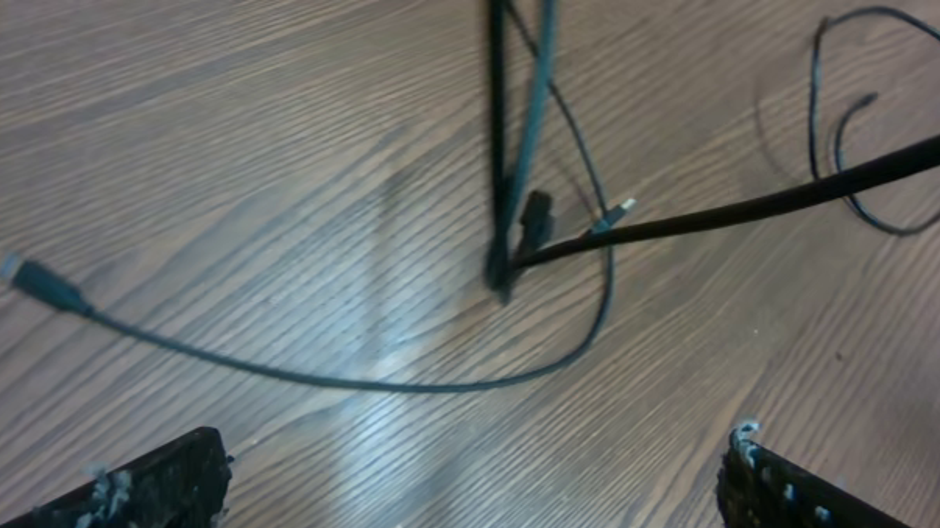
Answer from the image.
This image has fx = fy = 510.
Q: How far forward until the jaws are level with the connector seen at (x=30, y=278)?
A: 0.157 meters
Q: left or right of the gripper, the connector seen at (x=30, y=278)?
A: left
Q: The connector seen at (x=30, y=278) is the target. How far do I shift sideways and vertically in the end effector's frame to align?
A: left 0.227 meters, down 0.038 meters
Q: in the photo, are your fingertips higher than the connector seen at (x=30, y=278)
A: no
